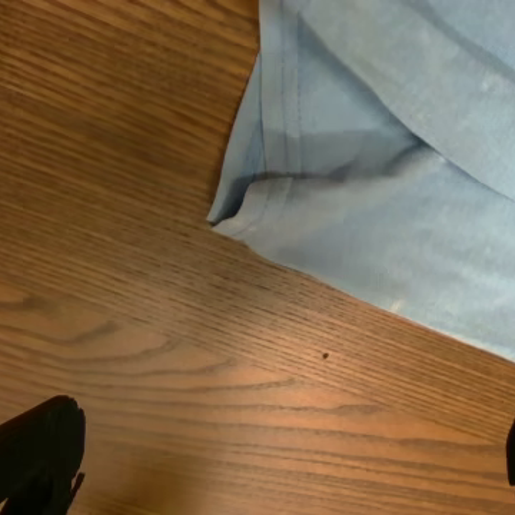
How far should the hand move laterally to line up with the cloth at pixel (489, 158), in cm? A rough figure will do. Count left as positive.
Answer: -8
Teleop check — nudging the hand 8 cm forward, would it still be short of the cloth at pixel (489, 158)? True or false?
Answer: True
